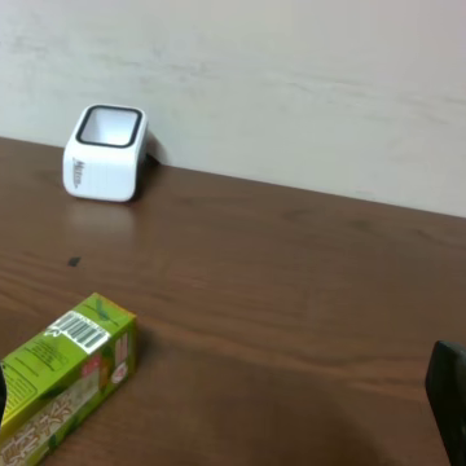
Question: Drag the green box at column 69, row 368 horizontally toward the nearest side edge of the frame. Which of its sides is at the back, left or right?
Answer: Right

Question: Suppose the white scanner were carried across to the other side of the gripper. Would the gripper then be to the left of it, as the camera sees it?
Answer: Yes

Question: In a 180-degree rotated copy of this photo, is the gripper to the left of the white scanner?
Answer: Yes

